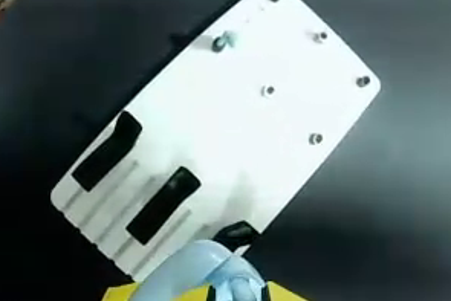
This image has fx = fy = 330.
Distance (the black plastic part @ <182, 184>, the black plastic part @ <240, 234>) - 2in
